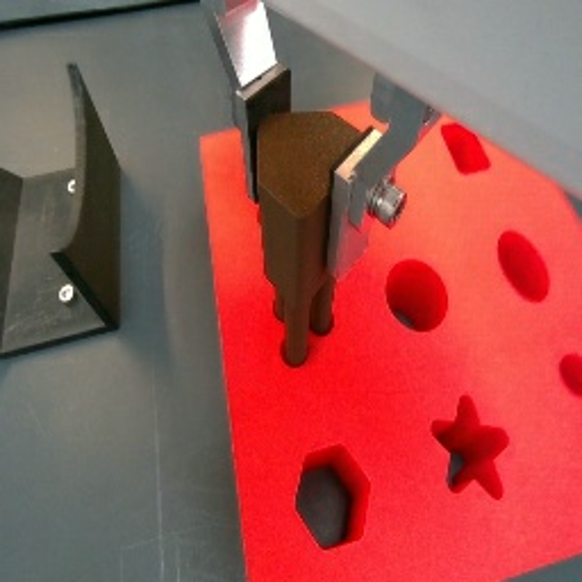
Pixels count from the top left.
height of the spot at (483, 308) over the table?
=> Around 5.1 cm
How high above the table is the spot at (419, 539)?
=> Around 5.2 cm
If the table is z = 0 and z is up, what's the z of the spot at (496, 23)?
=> Around 19.4 cm
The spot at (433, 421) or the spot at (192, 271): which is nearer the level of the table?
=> The spot at (192, 271)
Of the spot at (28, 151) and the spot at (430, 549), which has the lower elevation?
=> The spot at (28, 151)
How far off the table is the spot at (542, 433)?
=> Around 5.1 cm
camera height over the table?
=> Around 22.8 cm
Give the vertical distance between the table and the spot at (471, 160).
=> Around 3.7 cm
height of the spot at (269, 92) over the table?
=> Around 13.6 cm
